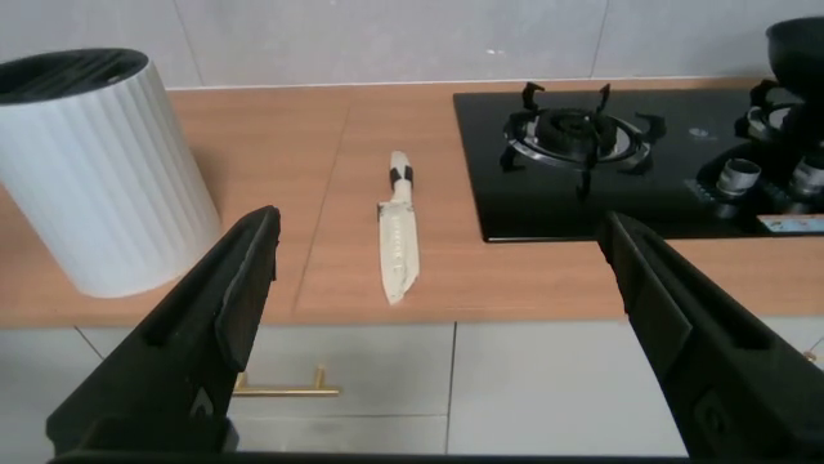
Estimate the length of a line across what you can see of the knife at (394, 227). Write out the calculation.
Physical span ~ 4.3 cm
Edge pixels: (379, 229), (417, 226)
Span in the image = sqrt((417 - 379)**2 + (229 - 226)**2) = 38 px
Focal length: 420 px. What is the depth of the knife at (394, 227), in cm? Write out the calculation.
Depth = focal length * physical span / span in the image = 420 * 4.3 / 38 = 47.5 cm
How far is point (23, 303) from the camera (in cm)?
42.2
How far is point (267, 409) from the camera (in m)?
0.566
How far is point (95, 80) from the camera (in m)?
0.344
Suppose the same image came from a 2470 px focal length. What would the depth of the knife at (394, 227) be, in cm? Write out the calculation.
Depth = focal length * physical span / span in the image = 2470 * 4.3 / 38 = 279.5 cm
